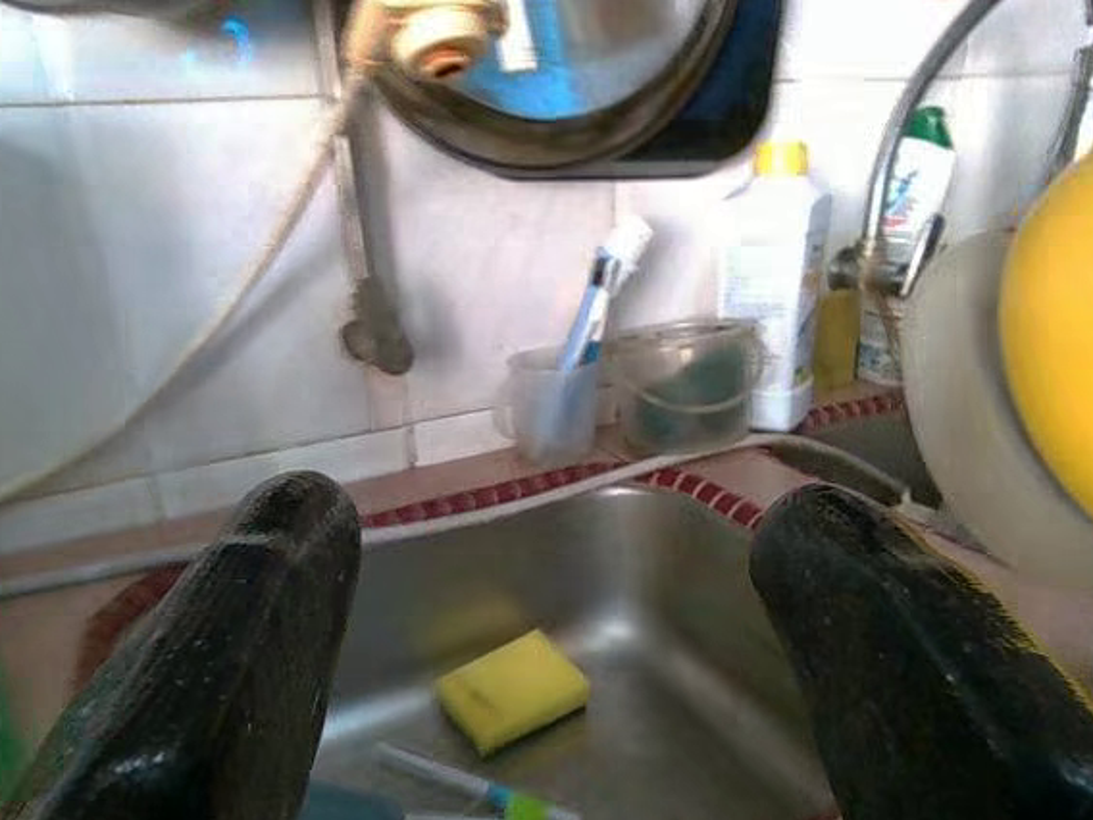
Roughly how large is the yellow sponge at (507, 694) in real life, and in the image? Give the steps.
Real span ≈ 9.5 cm
Edge pixels: (454, 721), (570, 663)
Span in pixels = √((570 − 454)² + (721 − 663)²) = 130 px
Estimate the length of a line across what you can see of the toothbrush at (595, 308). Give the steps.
Real span ≈ 12.1 cm
Edge pixels: (567, 371), (637, 217)
Span in pixels = √((637 − 567)² + (371 − 217)²) = 169 px
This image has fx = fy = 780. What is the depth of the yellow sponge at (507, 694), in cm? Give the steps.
Distance = focal length × real span / span in pixels = 780 × 9.5 / 130 = 57.0 cm
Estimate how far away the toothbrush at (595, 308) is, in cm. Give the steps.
Distance = focal length × real span / span in pixels = 780 × 12.1 / 169 = 55.8 cm
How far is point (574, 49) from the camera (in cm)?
49.5
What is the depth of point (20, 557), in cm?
50.2
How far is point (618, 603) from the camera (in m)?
0.62
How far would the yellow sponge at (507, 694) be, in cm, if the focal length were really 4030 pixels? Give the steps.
Distance = focal length × real span / span in pixels = 4030 × 9.5 / 130 = 294.5 cm
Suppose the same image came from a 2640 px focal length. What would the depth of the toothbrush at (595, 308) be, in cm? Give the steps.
Distance = focal length × real span / span in pixels = 2640 × 12.1 / 169 = 189.0 cm
